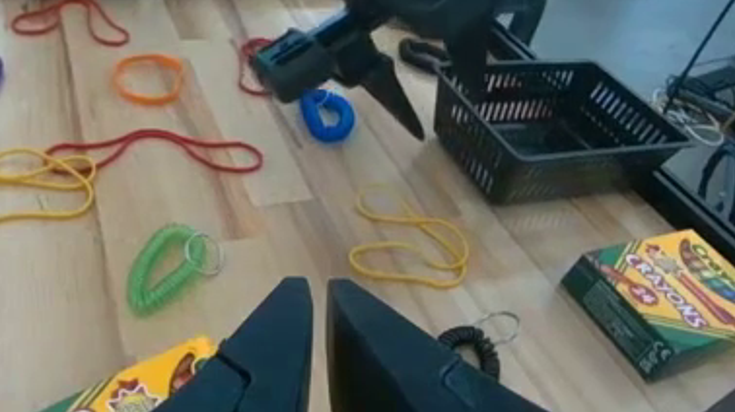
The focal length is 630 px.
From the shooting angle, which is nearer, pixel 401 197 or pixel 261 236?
pixel 261 236

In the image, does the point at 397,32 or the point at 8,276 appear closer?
the point at 8,276

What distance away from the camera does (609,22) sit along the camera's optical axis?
3162mm

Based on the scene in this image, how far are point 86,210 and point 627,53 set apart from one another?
2950 mm

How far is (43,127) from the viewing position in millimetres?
387

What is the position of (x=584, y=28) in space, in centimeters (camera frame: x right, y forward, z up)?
(96.9, 302.8, 81.1)

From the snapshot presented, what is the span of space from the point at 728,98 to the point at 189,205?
269.7 centimetres

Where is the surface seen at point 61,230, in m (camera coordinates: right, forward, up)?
(-0.171, 0.330, -0.014)

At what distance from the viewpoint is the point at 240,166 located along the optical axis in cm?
41.0

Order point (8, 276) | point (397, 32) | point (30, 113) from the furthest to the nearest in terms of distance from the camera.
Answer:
point (397, 32)
point (30, 113)
point (8, 276)

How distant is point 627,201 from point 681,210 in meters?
0.034

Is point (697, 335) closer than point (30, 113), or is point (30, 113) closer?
point (697, 335)

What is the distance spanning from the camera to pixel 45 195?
0.345 meters

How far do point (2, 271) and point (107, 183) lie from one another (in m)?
0.086

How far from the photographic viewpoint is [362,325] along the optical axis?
0.086 m

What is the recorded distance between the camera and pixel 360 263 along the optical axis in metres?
0.374

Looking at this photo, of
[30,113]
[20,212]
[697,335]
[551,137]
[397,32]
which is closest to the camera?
[20,212]

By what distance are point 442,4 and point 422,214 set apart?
0.151m

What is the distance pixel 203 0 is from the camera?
0.572m

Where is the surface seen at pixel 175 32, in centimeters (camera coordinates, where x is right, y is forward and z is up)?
(-16.4, 51.8, 14.9)

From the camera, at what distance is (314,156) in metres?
0.438

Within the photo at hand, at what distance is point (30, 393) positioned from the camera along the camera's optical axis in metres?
0.259

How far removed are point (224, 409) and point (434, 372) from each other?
0.025m
